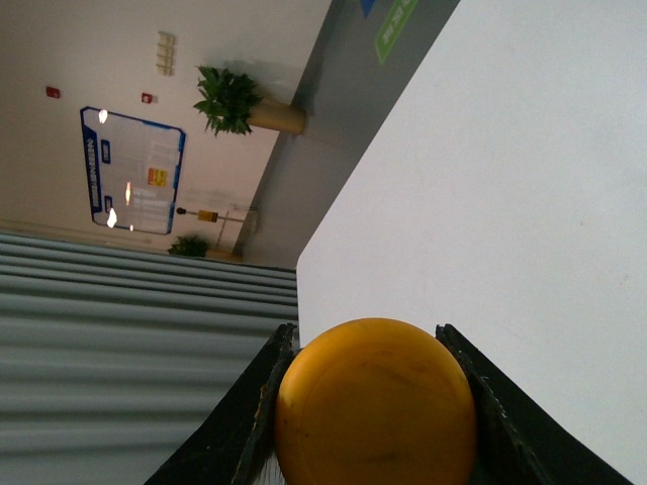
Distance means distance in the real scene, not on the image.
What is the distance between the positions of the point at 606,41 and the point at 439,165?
19.2 centimetres

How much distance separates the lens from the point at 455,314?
39.7 cm

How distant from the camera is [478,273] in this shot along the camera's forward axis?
374 millimetres

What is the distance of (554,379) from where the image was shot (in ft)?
0.94

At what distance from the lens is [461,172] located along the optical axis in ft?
1.36

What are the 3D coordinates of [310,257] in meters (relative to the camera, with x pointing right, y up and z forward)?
(-0.027, -0.019, 0.827)

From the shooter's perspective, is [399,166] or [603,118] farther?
[399,166]

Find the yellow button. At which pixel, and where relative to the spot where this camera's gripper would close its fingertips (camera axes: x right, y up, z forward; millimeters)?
(376, 404), offset (2, -6, -28)

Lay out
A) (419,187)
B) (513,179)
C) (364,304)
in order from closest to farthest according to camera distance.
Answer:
(513,179) < (419,187) < (364,304)

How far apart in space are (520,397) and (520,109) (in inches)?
13.59

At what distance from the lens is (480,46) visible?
41.2 cm

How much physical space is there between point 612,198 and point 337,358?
275 mm

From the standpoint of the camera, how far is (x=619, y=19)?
0.28m

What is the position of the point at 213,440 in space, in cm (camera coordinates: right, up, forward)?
(-1.7, -3.0, 6.3)

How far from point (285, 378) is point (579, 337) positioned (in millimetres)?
272

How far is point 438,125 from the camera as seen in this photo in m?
0.47

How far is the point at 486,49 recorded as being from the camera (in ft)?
1.32

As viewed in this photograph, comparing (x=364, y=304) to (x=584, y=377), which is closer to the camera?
(x=584, y=377)
